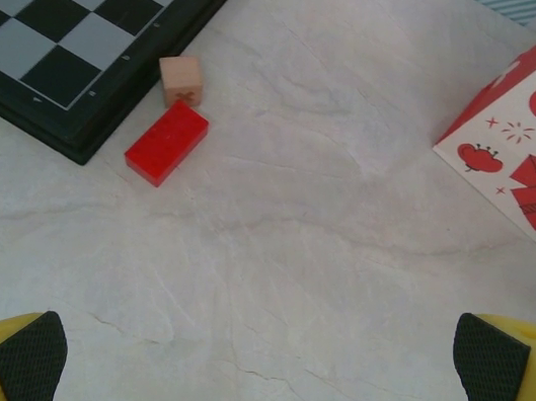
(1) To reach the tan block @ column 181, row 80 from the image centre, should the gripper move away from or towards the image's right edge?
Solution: away from
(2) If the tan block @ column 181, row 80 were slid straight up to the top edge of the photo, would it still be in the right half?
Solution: no
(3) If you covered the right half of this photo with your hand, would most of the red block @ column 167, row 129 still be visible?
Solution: yes
